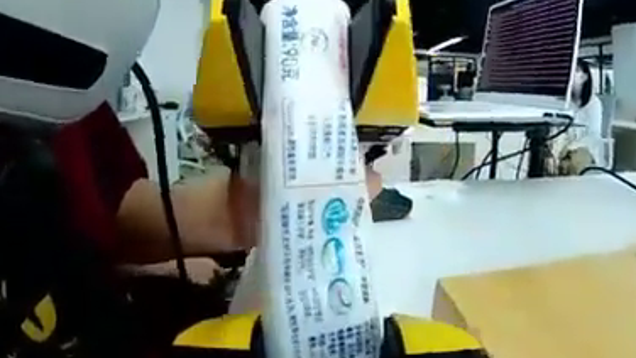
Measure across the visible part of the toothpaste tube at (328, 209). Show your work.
True size ≈ 3.1 cm
Endpoints: (262, 215), (367, 206)
Apparent size = √((367 - 262)² + (215 - 206)²) = 105 px
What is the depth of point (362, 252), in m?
0.103
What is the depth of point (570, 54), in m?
0.455
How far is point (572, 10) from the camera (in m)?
0.449
